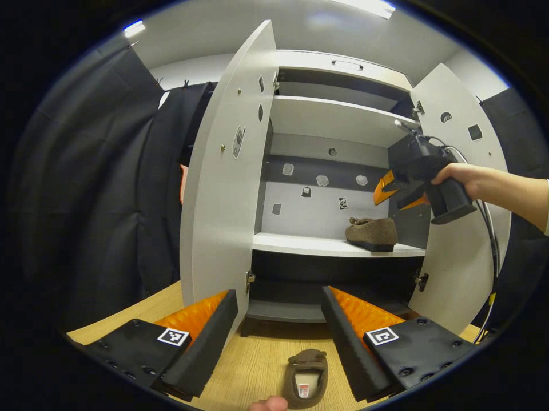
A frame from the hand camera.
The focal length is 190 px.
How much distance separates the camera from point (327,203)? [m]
0.701 m
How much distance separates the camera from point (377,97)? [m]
0.509 m
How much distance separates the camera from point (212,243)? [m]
0.194 m
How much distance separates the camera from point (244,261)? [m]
0.347 m
